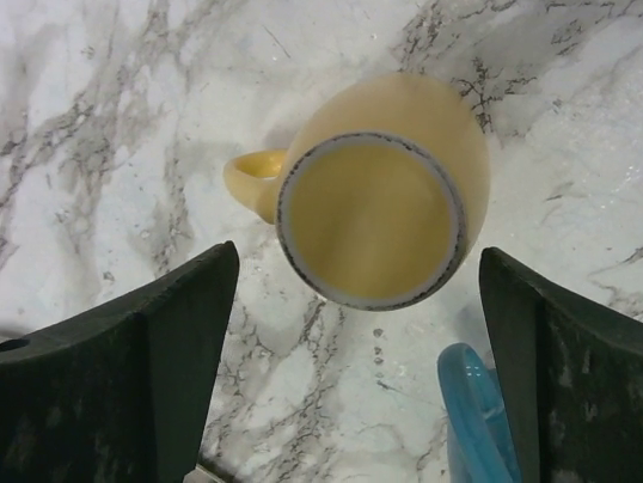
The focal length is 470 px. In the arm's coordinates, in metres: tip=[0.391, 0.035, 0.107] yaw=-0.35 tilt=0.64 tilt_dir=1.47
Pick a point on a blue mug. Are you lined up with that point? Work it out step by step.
Blue mug: pixel (481, 446)
Going straight down, the gripper lands at: (397, 192)
Error right in the image: about 0.043 m
Error up in the image: about -0.092 m
Image right, in the arm's axes = (cos(yaw), sin(yaw)) = (cos(-0.35), sin(-0.35)) = (0.939, -0.343)
Image up, in the arm's axes = (-sin(yaw), cos(yaw)) = (0.343, 0.939)
Move = error right * image right + error up * image up = 0.043 * (0.939, -0.343) + (-0.092) * (0.343, 0.939) = (0.009, -0.101) m
New position = tip + move = (0.391, 0.035) + (0.009, -0.101) = (0.400, -0.066) m
Distance to move = sqrt(0.009^2 + (-0.101)^2) = 0.101 m
Lined up (within 0.02 m)? 0.101 >= 0.02, so no
